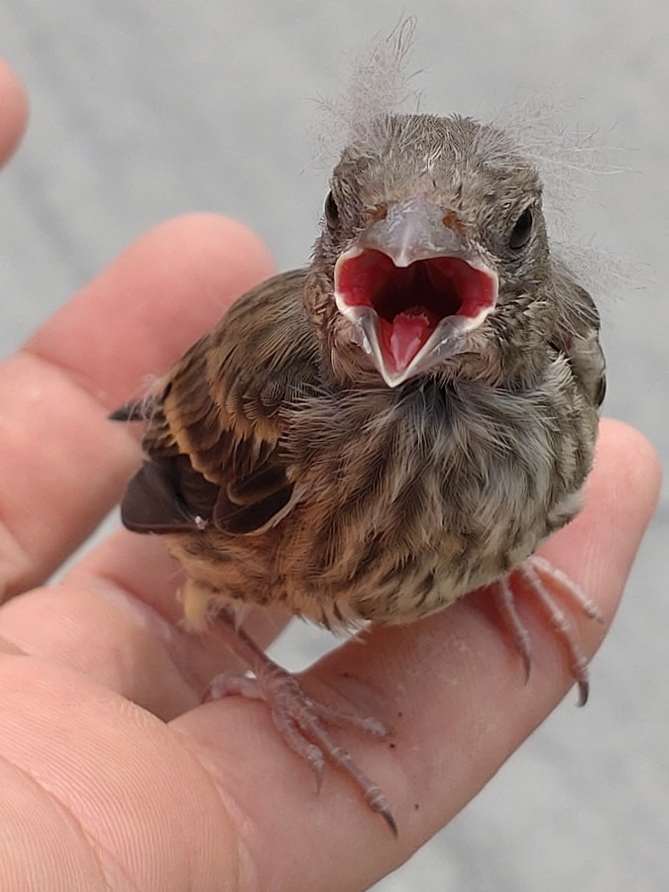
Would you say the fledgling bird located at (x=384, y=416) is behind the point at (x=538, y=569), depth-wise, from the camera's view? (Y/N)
N.
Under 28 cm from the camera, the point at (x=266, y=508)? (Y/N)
Y.
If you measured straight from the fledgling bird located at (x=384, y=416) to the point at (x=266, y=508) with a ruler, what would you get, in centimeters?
Around 1.8 cm.
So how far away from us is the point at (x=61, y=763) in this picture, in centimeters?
Somewhere near 14.8 cm.
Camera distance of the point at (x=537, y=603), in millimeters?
That's 195 mm.
